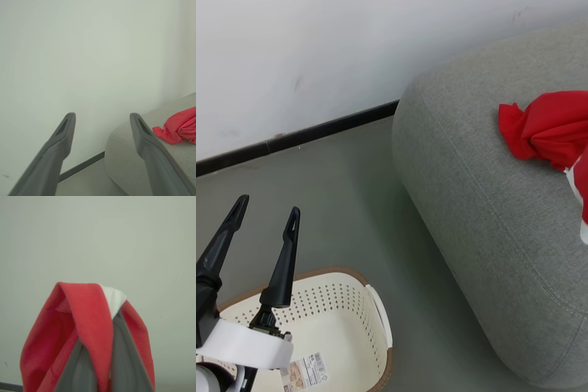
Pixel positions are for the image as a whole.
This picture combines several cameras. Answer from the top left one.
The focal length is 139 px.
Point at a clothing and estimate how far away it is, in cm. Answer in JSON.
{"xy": [191, 123], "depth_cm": 45.3}
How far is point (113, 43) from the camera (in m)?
0.847
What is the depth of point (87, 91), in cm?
80.8
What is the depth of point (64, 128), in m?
0.090
